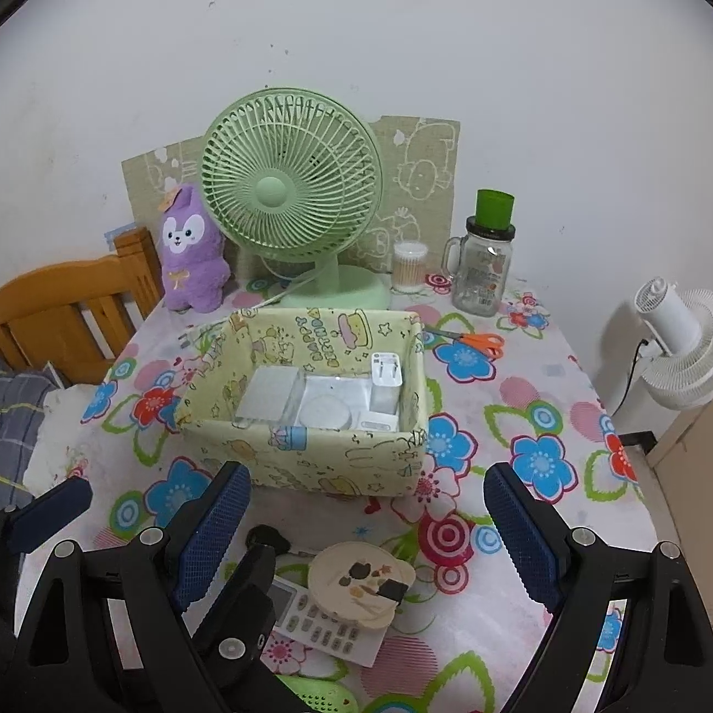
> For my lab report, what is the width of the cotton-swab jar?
0.053 m
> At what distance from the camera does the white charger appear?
0.314 m
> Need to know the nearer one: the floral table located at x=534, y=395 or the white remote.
the white remote
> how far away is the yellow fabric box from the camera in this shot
0.235 m
